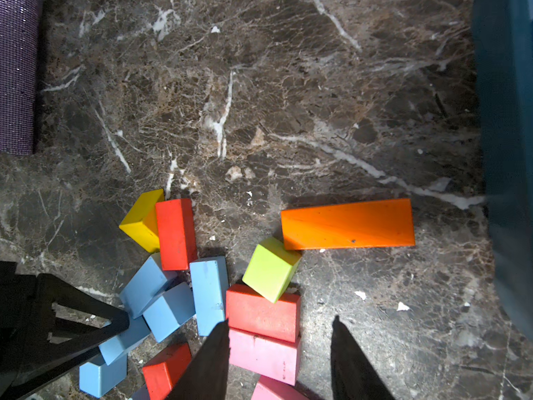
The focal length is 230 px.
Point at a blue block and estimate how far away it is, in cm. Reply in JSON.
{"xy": [210, 286], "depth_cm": 19.9}
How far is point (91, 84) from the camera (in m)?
0.262
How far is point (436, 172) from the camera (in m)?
0.158
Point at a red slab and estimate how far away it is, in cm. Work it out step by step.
Position in the image: (173, 212)
Edges: (173, 200), (180, 269)
Span in the image = sqrt((180 - 173)^2 + (269 - 200)^2) = 69 px
Real span: about 5.9 cm
Distance = focal length * real span / span in the image = 230 * 5.9 / 69 = 19.7 cm
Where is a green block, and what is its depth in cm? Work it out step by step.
Position in the image: (272, 265)
Edges: (251, 258), (290, 279)
Span in the image = sqrt((290 - 251)^2 + (279 - 258)^2) = 44 px
Real span: about 3.1 cm
Distance = focal length * real span / span in the image = 230 * 3.1 / 44 = 16.2 cm
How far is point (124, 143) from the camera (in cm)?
24.8
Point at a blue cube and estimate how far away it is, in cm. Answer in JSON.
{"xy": [101, 376], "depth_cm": 22.7}
